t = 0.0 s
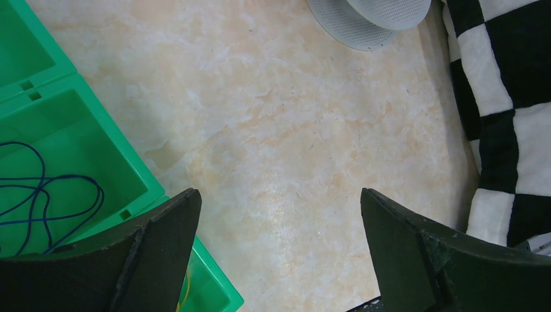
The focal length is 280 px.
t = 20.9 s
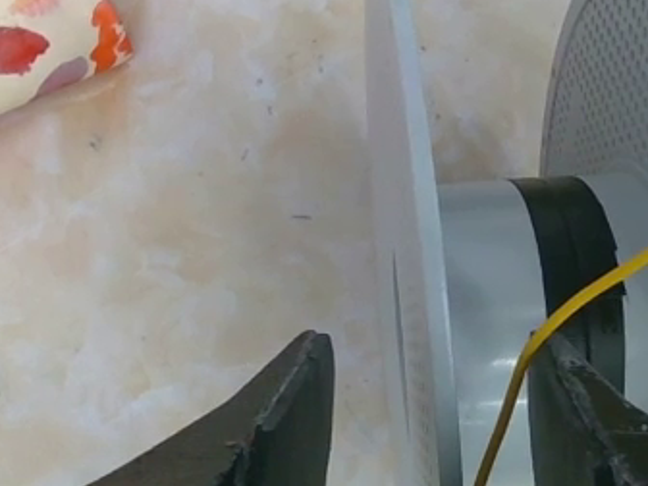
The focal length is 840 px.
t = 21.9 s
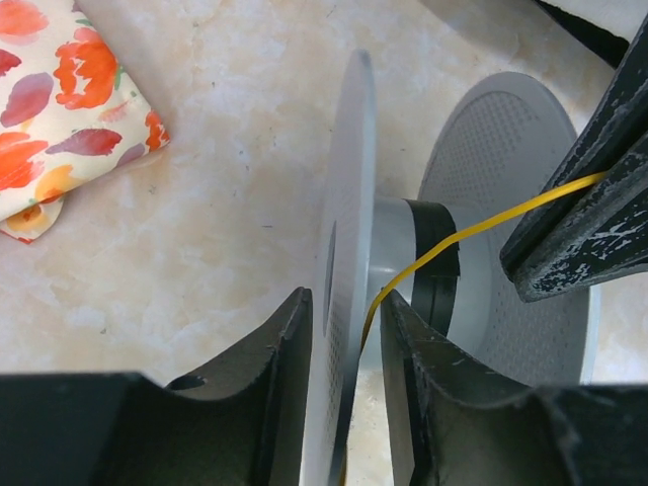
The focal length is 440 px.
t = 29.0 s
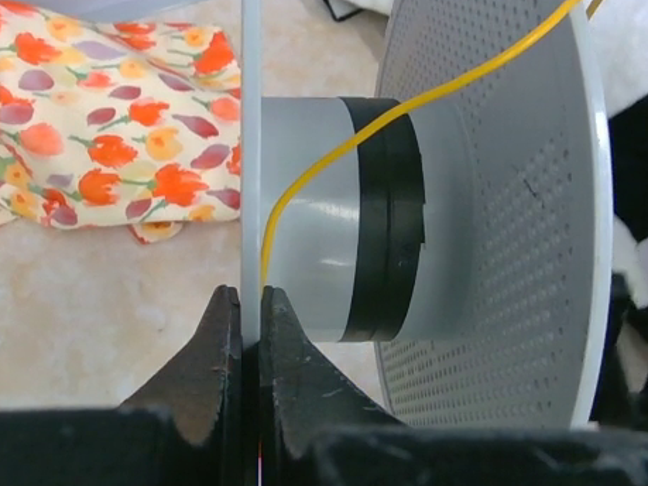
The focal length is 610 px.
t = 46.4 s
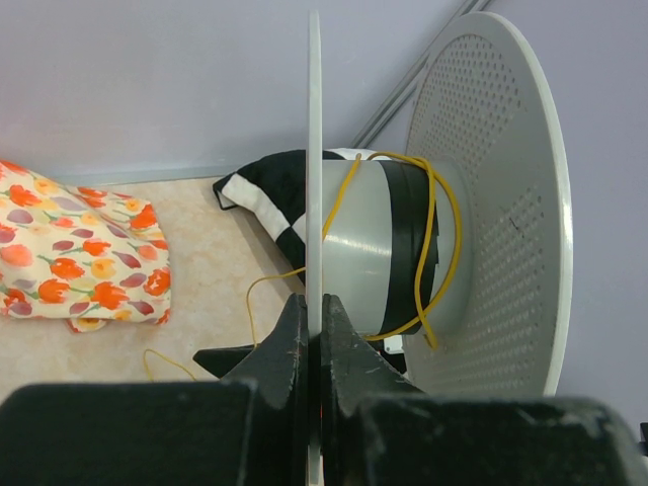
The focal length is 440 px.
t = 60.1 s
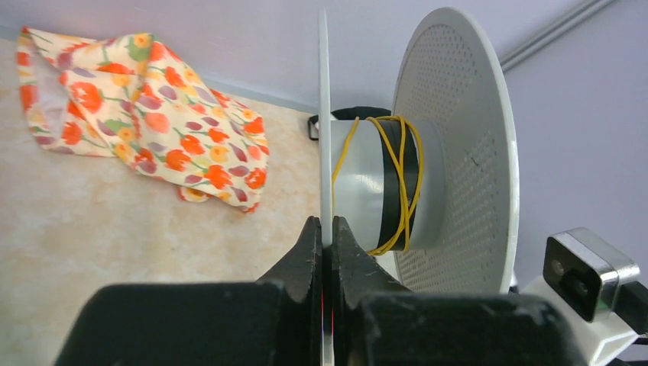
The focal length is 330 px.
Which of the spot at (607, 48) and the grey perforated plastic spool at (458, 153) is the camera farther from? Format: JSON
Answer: {"answer": "spot at (607, 48)"}
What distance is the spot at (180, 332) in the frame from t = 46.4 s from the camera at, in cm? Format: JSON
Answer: {"answer_cm": 62.7}
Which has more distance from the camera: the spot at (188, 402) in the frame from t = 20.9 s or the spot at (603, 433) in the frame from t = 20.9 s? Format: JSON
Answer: {"answer": "spot at (188, 402) in the frame from t = 20.9 s"}
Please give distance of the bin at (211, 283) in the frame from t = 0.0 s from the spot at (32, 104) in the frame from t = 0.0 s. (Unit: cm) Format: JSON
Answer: {"answer_cm": 20.8}
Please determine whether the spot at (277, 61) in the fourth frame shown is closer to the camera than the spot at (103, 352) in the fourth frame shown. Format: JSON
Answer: {"answer": false}
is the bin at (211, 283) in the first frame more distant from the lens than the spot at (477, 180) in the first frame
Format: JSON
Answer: {"answer": false}
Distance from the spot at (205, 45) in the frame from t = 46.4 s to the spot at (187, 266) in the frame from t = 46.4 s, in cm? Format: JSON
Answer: {"answer_cm": 33.1}
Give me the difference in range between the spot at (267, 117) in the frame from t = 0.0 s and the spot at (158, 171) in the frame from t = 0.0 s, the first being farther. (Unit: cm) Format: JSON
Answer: {"answer_cm": 6.2}
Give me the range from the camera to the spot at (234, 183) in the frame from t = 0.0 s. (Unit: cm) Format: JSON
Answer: {"answer_cm": 34.3}
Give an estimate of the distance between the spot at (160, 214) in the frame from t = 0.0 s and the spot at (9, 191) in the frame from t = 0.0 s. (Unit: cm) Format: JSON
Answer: {"answer_cm": 25.3}
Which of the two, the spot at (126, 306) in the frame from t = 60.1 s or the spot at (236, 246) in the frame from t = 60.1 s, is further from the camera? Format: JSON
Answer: {"answer": "spot at (236, 246) in the frame from t = 60.1 s"}
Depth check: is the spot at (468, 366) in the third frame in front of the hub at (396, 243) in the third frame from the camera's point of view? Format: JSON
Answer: {"answer": true}
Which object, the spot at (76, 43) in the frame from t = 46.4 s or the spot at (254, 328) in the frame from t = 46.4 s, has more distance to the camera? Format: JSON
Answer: {"answer": "spot at (254, 328) in the frame from t = 46.4 s"}
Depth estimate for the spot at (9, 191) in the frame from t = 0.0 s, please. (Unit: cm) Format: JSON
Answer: {"answer_cm": 25.3}
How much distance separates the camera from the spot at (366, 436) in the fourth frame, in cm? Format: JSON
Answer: {"answer_cm": 3.4}
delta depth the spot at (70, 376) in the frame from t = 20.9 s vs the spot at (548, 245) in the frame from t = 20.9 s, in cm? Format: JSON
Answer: {"answer_cm": 13.9}
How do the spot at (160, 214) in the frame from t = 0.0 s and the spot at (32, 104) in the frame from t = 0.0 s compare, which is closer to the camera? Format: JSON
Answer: {"answer": "spot at (160, 214) in the frame from t = 0.0 s"}
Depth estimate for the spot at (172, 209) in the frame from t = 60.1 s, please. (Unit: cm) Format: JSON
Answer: {"answer_cm": 48.9}
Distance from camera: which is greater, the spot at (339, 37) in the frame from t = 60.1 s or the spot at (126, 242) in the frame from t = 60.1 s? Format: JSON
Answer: {"answer": "spot at (339, 37) in the frame from t = 60.1 s"}
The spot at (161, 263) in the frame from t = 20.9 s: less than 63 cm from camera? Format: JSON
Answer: {"answer": true}
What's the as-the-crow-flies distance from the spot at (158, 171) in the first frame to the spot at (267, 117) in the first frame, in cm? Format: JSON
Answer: {"answer_cm": 14.9}
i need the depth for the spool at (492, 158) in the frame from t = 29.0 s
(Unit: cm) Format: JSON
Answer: {"answer_cm": 15.5}
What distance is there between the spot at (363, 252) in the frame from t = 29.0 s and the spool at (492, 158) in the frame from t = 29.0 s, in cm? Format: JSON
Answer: {"answer_cm": 4.1}
